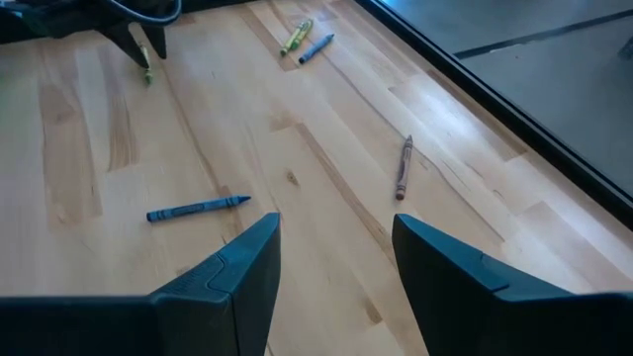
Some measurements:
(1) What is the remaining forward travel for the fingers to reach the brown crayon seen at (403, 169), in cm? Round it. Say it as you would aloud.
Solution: twenty-three centimetres
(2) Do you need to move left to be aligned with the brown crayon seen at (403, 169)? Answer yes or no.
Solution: no
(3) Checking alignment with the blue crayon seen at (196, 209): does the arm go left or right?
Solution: left
